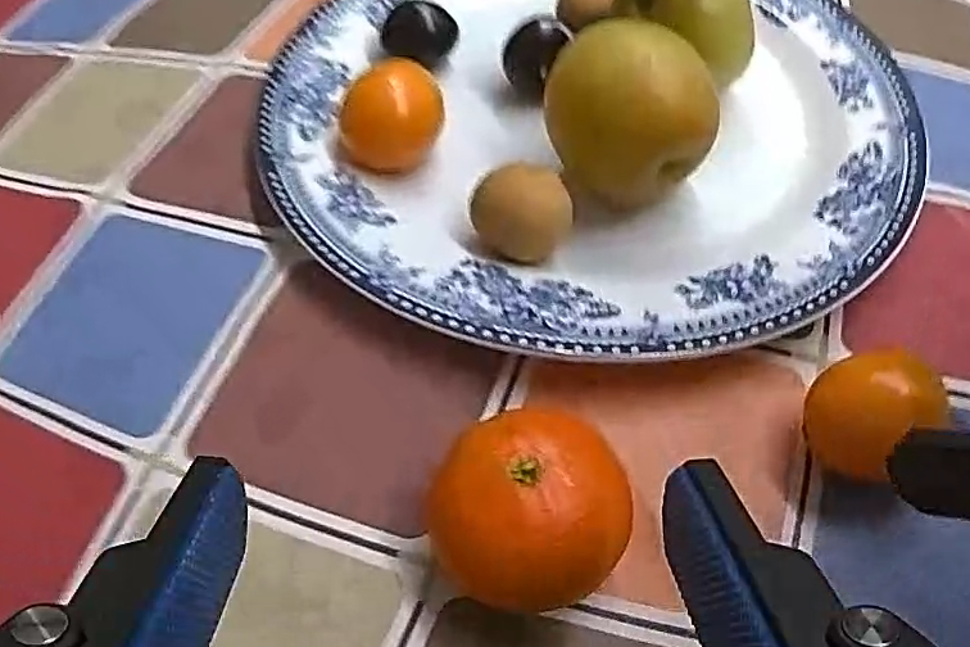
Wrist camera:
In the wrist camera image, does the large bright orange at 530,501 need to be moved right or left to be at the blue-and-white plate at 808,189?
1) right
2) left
1
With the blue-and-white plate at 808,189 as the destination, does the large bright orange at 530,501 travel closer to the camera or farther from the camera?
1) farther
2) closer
1
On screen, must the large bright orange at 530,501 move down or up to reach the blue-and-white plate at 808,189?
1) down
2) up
2
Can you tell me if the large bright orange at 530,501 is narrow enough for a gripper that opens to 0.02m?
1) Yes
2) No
2
